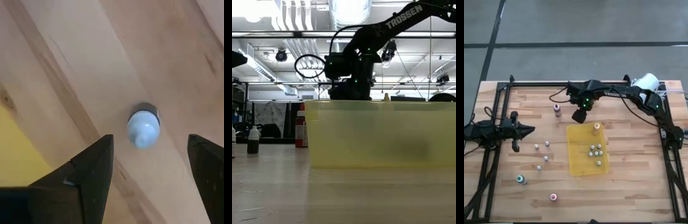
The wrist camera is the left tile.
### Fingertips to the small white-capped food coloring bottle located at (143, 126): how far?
1.8 cm

